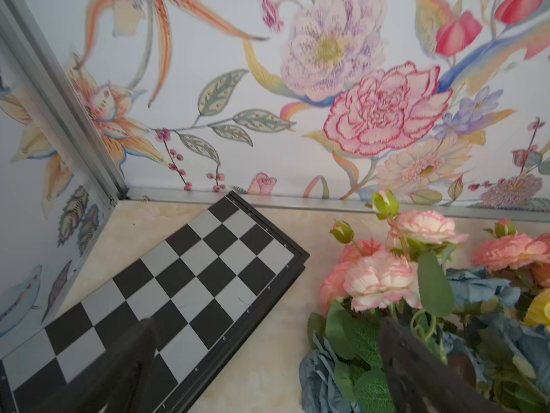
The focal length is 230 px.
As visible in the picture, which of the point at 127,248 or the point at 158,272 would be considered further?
the point at 127,248

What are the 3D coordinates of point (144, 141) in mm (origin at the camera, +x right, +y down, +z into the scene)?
(-208, -98, 362)

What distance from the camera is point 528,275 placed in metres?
0.318

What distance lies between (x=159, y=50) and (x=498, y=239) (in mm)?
500

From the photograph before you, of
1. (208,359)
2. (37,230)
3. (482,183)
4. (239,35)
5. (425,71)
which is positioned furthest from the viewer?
(482,183)

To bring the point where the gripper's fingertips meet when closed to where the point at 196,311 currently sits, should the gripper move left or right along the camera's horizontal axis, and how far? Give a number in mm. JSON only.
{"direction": "left", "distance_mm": 86}

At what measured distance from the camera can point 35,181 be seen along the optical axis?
0.969ft

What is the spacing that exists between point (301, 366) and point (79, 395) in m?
0.253

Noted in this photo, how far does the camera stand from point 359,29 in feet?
0.823

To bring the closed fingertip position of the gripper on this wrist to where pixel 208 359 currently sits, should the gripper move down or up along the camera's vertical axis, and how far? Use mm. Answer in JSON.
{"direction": "down", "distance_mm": 96}

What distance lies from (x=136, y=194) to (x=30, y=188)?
0.147 metres

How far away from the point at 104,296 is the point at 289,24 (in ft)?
1.157

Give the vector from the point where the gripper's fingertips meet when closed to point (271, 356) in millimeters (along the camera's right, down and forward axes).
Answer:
(-1, 115, 177)

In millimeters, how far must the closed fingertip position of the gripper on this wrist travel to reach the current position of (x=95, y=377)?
58

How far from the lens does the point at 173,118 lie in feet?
1.092

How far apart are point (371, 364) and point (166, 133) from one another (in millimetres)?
373

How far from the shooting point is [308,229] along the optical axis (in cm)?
38.4

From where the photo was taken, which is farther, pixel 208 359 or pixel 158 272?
pixel 158 272

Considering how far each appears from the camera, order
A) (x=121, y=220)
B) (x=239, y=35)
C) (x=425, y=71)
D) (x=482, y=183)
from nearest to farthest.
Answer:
(x=239, y=35) < (x=425, y=71) < (x=121, y=220) < (x=482, y=183)

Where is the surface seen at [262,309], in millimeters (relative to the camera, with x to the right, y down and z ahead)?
(-15, 110, 268)

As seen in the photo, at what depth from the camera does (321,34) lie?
25.5 cm

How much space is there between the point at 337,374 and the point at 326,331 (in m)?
0.039

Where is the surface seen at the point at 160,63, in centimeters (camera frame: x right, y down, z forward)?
(-14.2, -16.6, 27.9)

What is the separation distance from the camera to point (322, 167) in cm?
39.2

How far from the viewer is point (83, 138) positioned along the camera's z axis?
0.332m

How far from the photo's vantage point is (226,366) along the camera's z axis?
0.864 ft

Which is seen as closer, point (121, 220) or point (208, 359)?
point (208, 359)
